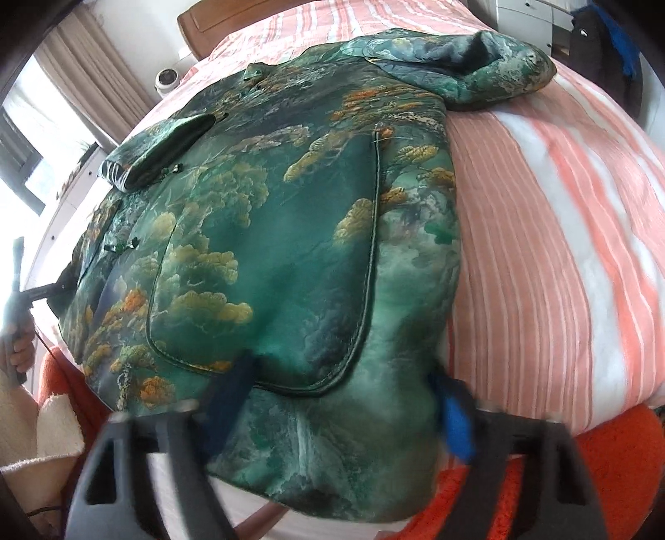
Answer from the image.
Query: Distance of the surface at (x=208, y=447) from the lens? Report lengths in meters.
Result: 0.060 meters
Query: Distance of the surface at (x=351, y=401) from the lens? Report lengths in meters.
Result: 0.090 meters
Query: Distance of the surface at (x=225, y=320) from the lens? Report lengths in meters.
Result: 0.120 meters
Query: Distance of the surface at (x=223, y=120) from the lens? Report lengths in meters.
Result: 0.232 meters
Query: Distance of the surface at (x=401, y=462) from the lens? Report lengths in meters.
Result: 0.079 meters
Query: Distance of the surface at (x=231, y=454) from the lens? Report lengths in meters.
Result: 0.091 meters
